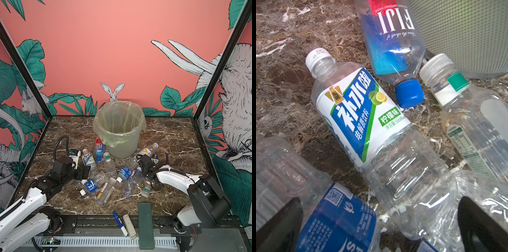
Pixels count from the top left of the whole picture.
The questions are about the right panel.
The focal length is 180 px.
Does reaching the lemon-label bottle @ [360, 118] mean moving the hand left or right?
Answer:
Left, no doubt.
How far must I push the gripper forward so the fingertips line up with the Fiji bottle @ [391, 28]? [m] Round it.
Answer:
Estimated 0.15 metres.
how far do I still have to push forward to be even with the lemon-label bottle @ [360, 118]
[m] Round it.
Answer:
The lemon-label bottle @ [360, 118] is 0.07 metres ahead.
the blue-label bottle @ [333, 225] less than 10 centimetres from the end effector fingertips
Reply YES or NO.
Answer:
YES
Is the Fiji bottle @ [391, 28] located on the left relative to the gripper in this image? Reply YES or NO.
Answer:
NO
